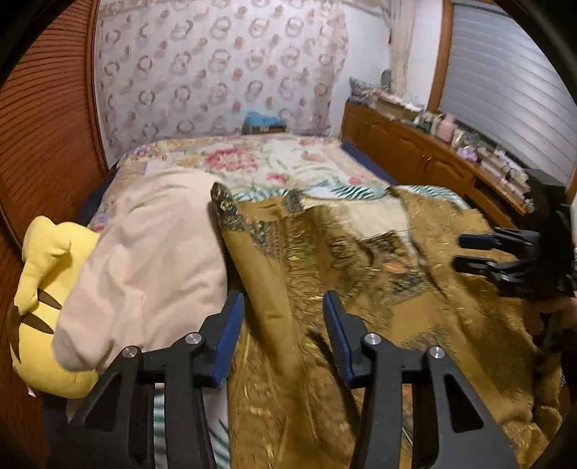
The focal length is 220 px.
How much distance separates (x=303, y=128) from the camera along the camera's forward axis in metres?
2.029

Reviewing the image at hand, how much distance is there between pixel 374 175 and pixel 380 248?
39.29 inches

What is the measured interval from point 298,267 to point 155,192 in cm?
17.2

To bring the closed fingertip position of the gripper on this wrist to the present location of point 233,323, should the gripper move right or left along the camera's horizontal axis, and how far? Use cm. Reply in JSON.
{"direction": "left", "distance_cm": 2.1}

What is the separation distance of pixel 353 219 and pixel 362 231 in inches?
1.00

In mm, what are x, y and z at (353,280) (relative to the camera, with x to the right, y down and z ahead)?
(69, 37, 208)

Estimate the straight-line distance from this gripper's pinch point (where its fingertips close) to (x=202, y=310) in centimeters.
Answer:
6.0

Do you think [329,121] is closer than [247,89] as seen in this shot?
No

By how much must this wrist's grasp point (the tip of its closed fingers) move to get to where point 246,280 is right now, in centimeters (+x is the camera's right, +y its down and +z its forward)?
(-2.7, -0.6, 3.8)

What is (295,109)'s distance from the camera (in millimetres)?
1879

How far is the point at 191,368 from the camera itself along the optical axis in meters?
0.060

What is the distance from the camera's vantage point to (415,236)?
0.926 ft

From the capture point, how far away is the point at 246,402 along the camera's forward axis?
11.8 cm

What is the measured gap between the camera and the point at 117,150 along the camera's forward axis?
152.8 centimetres

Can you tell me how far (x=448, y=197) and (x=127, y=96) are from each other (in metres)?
2.235

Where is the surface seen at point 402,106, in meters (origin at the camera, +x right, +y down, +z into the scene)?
(0.980, -1.110, 1.370)

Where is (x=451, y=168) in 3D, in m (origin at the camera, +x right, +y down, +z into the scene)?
(1.135, -0.499, 1.115)

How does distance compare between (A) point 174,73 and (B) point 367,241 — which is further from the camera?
(A) point 174,73

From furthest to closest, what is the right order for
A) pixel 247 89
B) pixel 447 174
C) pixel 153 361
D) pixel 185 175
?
pixel 247 89, pixel 447 174, pixel 185 175, pixel 153 361

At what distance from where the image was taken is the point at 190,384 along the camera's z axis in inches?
2.04

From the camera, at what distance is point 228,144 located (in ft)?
3.970

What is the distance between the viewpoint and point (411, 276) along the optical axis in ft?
0.725

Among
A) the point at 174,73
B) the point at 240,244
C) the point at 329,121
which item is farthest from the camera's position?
the point at 329,121

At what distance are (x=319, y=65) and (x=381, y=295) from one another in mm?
2246

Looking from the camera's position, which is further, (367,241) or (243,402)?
(367,241)

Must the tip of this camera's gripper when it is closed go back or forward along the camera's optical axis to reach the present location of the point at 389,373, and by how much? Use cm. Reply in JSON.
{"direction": "back", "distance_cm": 7.9}

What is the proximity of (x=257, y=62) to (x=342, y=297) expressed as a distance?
2090mm
